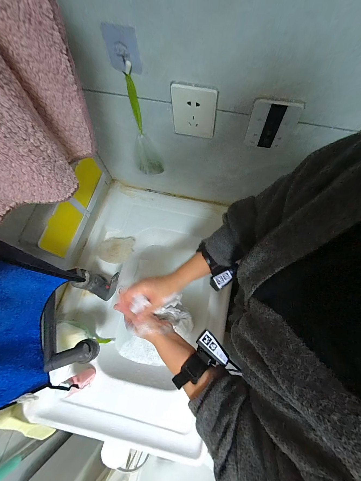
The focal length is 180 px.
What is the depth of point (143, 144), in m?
0.417
